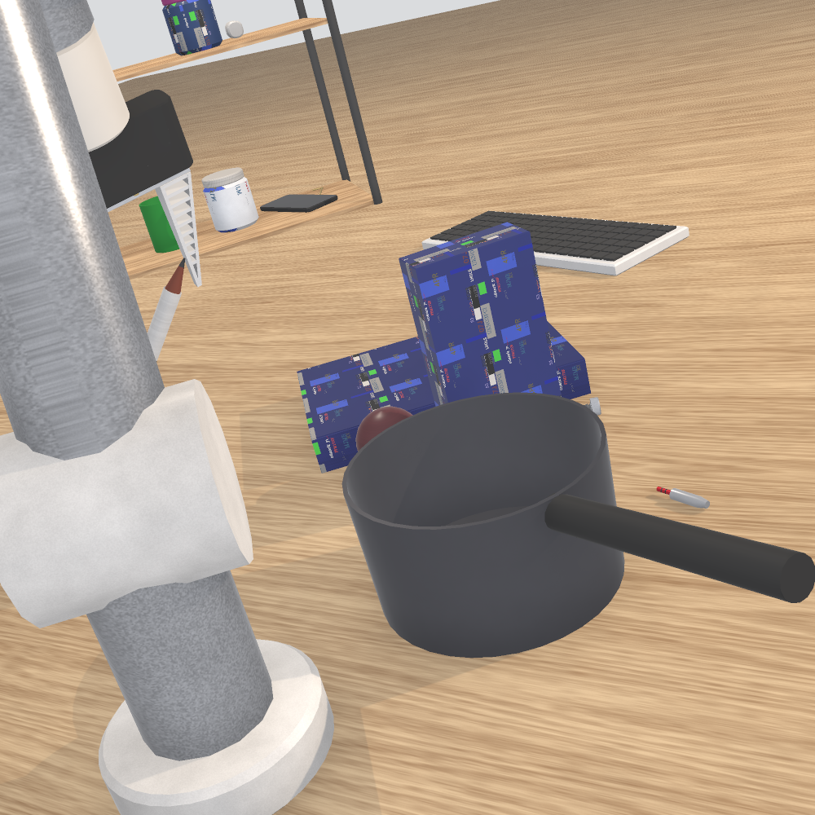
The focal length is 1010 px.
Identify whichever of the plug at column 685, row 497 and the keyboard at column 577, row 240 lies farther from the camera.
The keyboard
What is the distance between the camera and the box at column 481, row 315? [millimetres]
739 mm
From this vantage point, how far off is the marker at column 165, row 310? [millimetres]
849 mm
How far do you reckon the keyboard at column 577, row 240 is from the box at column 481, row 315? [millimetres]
547 mm
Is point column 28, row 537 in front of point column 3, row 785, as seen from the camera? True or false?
True
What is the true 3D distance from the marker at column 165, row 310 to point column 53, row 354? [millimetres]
388 mm
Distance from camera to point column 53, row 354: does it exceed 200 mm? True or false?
True
